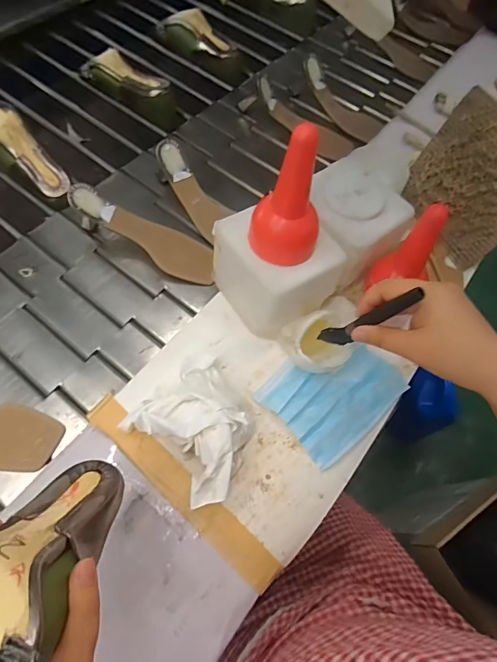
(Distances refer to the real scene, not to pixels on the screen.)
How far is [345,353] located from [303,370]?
5.3cm

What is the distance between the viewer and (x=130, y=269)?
0.595 metres

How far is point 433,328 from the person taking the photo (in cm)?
34.0

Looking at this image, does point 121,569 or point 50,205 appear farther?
point 50,205

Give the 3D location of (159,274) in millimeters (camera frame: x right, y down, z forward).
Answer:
(-130, -83, 590)

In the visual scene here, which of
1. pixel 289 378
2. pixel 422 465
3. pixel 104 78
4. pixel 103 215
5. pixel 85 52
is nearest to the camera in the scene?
pixel 289 378

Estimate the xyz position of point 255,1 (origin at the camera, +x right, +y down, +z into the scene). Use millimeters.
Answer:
(16, -734, 904)

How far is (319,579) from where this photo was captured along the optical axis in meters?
0.511

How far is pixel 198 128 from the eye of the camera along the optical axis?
0.753 meters

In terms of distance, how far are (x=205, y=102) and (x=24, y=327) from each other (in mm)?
535

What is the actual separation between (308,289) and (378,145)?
0.347m

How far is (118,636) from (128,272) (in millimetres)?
430

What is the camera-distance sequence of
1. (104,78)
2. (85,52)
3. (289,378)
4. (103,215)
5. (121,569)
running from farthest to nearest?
(85,52) > (104,78) > (103,215) > (289,378) > (121,569)

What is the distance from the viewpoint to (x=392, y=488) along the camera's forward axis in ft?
3.797

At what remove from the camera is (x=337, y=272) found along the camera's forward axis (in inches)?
17.90

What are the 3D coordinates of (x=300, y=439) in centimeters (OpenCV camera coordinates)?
(5.6, 11.8, 44.2)

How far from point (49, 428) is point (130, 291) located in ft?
0.692

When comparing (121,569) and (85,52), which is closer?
(121,569)

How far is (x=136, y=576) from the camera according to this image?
15.08 inches

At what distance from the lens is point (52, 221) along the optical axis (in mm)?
631

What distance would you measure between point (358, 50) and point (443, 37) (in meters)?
0.238

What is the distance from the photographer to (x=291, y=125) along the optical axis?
2.401 ft

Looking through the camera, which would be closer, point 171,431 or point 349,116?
point 171,431
